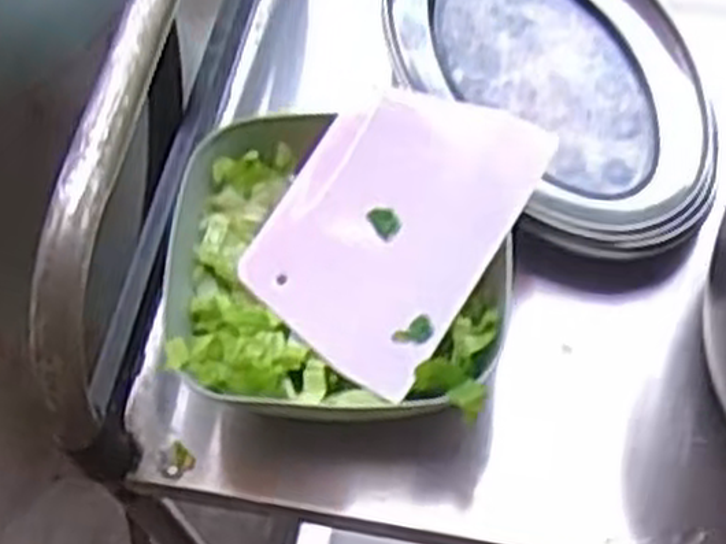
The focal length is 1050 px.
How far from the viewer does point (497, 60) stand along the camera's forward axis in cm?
53.0

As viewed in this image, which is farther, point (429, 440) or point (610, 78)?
point (610, 78)

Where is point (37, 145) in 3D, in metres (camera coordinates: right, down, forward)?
(-0.193, -0.074, 0.644)

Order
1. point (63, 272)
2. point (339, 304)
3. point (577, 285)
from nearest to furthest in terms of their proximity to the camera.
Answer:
point (63, 272) → point (339, 304) → point (577, 285)

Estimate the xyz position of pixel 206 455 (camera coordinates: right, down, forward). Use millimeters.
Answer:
(-68, 81, 462)

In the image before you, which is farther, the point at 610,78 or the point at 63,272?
the point at 610,78

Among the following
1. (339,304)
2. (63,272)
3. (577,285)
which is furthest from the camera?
(577,285)

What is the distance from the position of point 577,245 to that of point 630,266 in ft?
0.087

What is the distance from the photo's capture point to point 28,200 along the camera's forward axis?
26.19 inches

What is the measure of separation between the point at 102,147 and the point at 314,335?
11.1 centimetres

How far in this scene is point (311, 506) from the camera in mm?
449

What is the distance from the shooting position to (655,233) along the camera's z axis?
46.7 centimetres

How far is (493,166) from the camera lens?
0.459 meters

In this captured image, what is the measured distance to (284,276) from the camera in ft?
1.465

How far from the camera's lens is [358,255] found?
0.448m

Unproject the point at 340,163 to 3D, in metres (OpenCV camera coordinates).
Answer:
(-0.010, -0.047, 0.466)

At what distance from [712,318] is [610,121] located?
116mm

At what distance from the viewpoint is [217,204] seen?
478mm

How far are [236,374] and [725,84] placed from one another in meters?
0.389

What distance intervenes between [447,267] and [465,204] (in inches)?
1.24

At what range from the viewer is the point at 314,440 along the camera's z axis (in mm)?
455

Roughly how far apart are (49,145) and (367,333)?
30.2 cm
